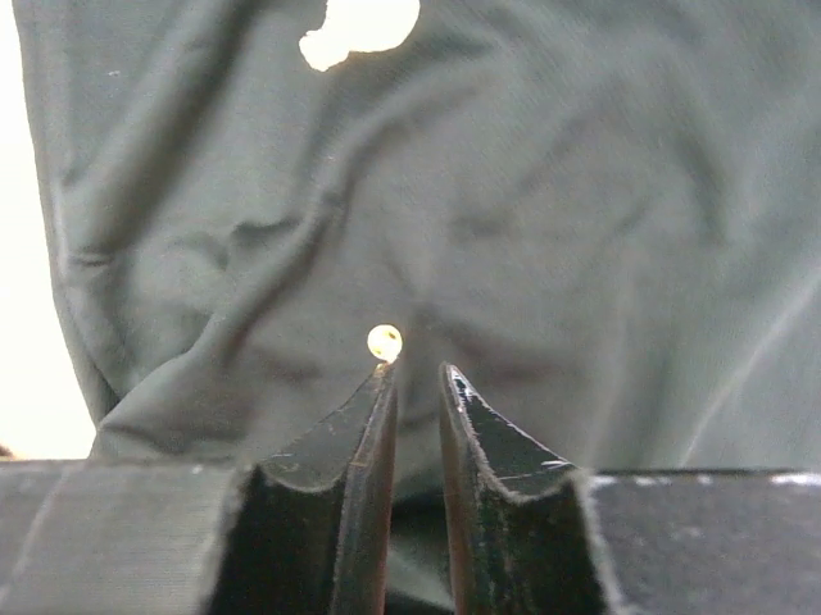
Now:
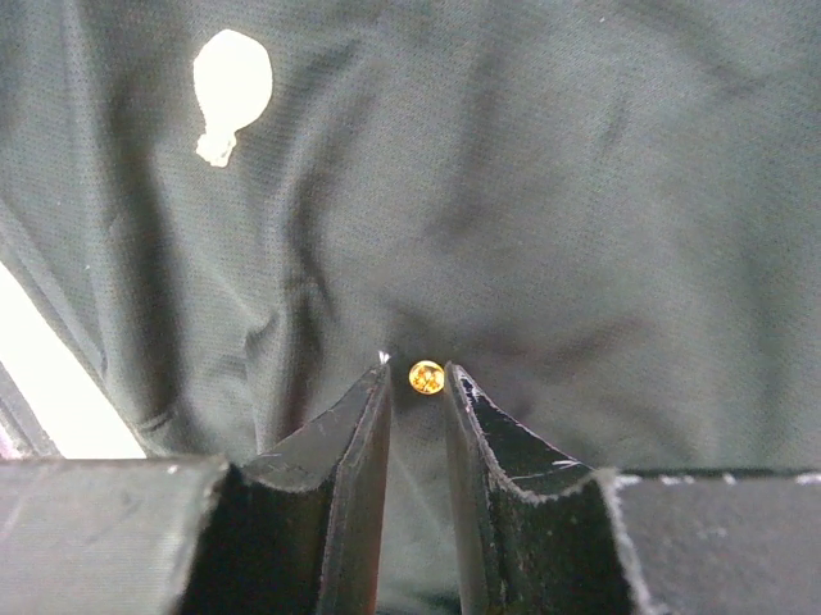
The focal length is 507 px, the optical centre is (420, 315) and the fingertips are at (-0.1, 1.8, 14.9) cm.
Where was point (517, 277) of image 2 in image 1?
[505, 293]
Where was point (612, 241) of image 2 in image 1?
[587, 300]
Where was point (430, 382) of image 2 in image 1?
[386, 348]
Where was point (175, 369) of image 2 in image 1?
[148, 218]
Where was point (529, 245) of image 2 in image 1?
[526, 273]
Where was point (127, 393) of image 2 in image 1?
[88, 214]
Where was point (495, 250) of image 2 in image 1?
[500, 264]
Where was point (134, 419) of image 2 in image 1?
[74, 244]
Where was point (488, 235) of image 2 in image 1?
[501, 249]
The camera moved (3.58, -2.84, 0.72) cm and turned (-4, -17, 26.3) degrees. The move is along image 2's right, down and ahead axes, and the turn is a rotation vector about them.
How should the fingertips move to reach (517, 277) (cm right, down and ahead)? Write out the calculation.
Same point in image 1: (505, 293)
Lens distortion: small
Corrected for the turn = (505, 293) rotated by (4, 17, -26.3) degrees = (639, 179)
Parallax in x = 639 − 517 = 122 px
Pixels from centre = 639 − 420 = 219 px
Depth = (focal length × move right − pixels from centre × move ahead) ÷ parallax = (507 × 3.58 − 219 × 0.72) ÷ 122 = (1815.06 − 157.68) ÷ 122 = 1657.38 ÷ 122 = 13.6 cm
Right of the camera = (x − centre x) × depth ÷ focal length = (517 − 420) × 13.6 ÷ 507 = 2.6 cm
Down from the camera = (y − centre y) × depth ÷ focal length = (277 − 315) × 13.6 ÷ 507 = -1.0 cm
Offset = (right, down, depth) − fingertips = (2.6, -1.0, 13.6) − (-0.1, 1.8, 14.9) = (2.7, -2.8, -1.3) cm
If I closed now, would that point be between the fingertips? no
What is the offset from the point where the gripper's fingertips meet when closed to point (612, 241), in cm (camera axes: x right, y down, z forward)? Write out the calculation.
Same point in image 1: (587, 300)
Lens distortion: small
Corrected for the turn = (587, 300) rotated by (4, 17, -26.3) degrees = (736, 138)
Parallax in x = 736 − 612 = 124 px
Pixels from centre = 736 − 420 = 316 px
Depth = (focal length × move right − pixels from centre × move ahead) ÷ parallax = (507 × 3.58 − 316 × 0.72) ÷ 124 = (1815.06 − 227.52) ÷ 124 = 1587.54 ÷ 124 = 12.8 cm
Right of the camera = (x − centre x) × depth ÷ focal length = (612 − 420) × 12.8 ÷ 507 = 4.8 cm
Down from the camera = (y − centre y) × depth ÷ focal length = (241 − 315) × 12.8 ÷ 507 = -1.9 cm
Offset = (right, down, depth) − fingertips = (4.8, -1.9, 12.8) − (-0.1, 1.8, 14.9) = (4.9, -3.7, -2.1) cm
If I closed now, would that point be between the fingertips? no
